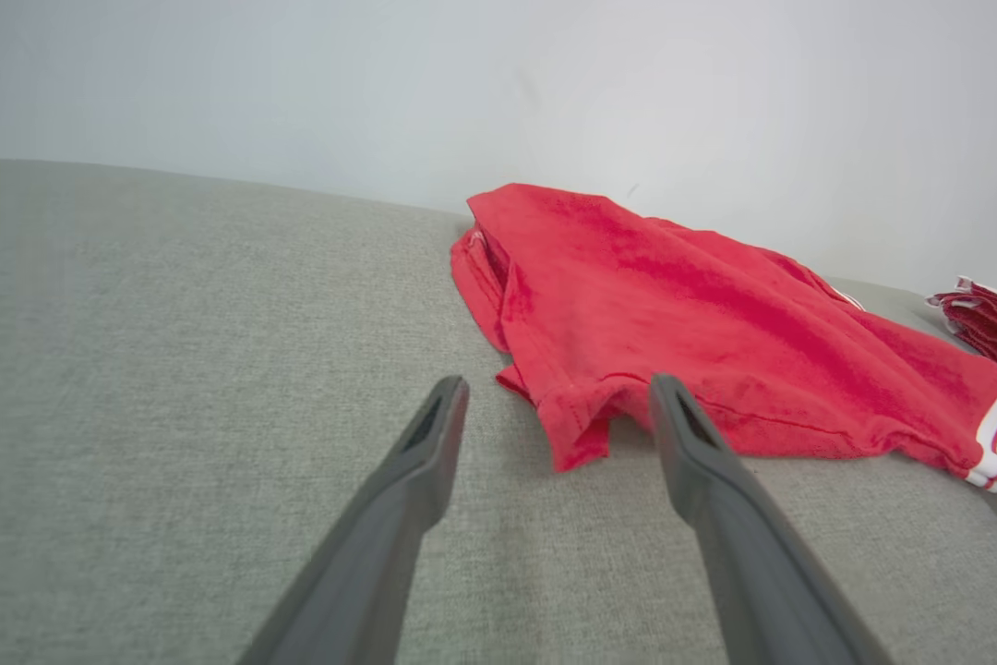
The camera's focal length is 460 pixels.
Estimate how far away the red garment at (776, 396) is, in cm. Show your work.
Actual span: about 29.1 cm
Edges: (462, 295), (979, 462)
Span in the image = sqrt((979 - 462)^2 + (462 - 295)^2) = 543 px
Depth = focal length * actual span / span in the image = 460 * 29.1 / 543 = 24.7 cm
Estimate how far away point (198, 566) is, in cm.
12.2
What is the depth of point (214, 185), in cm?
30.9
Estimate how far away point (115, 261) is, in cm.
21.2
